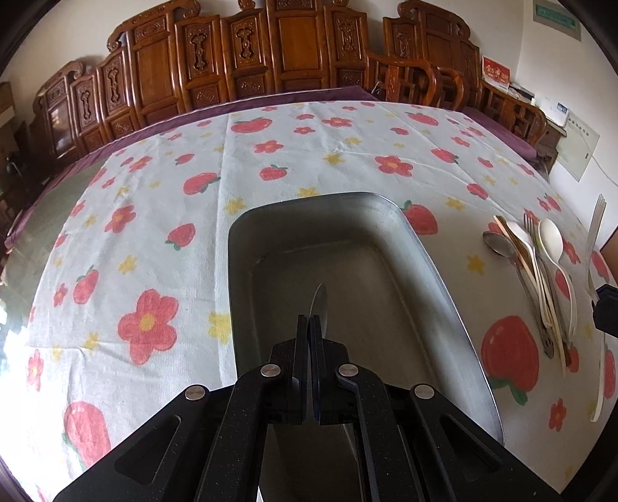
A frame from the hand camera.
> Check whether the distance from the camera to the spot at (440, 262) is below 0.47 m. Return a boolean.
true
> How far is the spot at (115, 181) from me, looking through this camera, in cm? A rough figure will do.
~33 cm
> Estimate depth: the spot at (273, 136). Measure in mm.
~363 mm
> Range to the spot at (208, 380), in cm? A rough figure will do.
~14 cm
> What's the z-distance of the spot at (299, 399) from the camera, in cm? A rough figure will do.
~7 cm
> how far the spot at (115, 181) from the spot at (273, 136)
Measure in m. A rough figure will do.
~0.31 m
